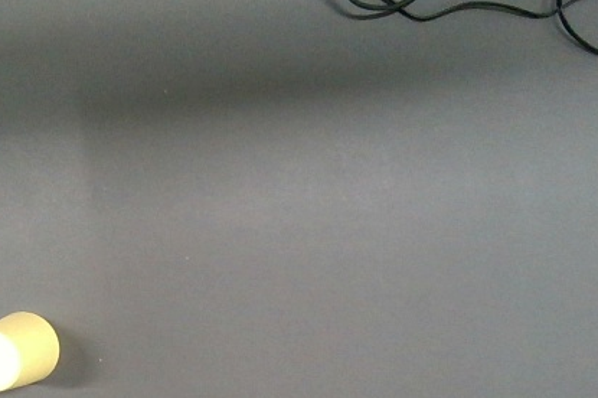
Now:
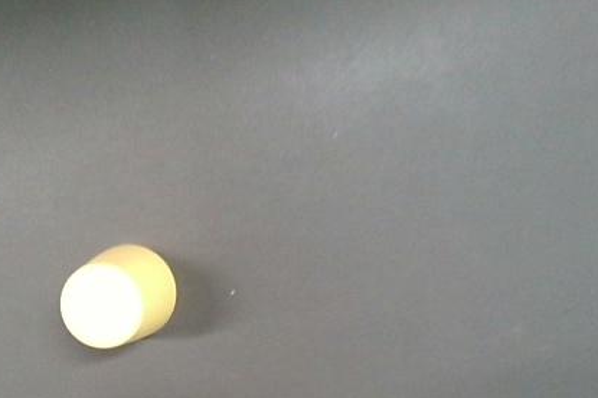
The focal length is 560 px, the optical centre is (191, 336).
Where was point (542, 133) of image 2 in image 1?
[332, 280]
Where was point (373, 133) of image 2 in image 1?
[215, 261]
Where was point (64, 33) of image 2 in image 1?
[0, 152]
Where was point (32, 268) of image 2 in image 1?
out of view
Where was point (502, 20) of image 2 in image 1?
[310, 199]
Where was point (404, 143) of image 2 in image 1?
[235, 271]
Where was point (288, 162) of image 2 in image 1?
[152, 271]
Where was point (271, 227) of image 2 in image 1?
[135, 316]
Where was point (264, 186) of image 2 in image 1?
[133, 286]
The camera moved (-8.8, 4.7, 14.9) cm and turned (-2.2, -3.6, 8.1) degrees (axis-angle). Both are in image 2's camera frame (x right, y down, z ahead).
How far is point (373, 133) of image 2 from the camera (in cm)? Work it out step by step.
In image 1: (215, 261)
Lens distortion: small
With the camera's turn undone = (215, 261) rotated by (2.2, 3.6, -8.1) degrees = (238, 234)
Disparity in x = 238 - 373 = -135 px
Pixels from centre = 238 - 191 = 47 px
Depth = (focal length · move right - pixels from centre · move ahead) / disparity = (560 · (-8.8) - 47 · 14.9) / (-135) = (-4928 - 700.3) / (-135) = -5628.3 / (-135) = 41.7 cm
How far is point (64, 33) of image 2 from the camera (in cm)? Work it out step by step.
In image 1: (0, 152)
Lens distortion: small
With the camera's turn undone = (0, 152) rotated by (2.2, 3.6, -8.1) degrees = (11, 158)
Disparity in y = 158 - 33 = 125 px
Pixels from centre = 158 - 336 = -178 px
Depth = (focal length · move down - pixels from centre · move ahead) / disparity = (560 · 4.7 - (-178) · 14.9) / 125 = (2632 - (-2652.2)) / 125 = 5284.2 / 125 = 42.3 cm
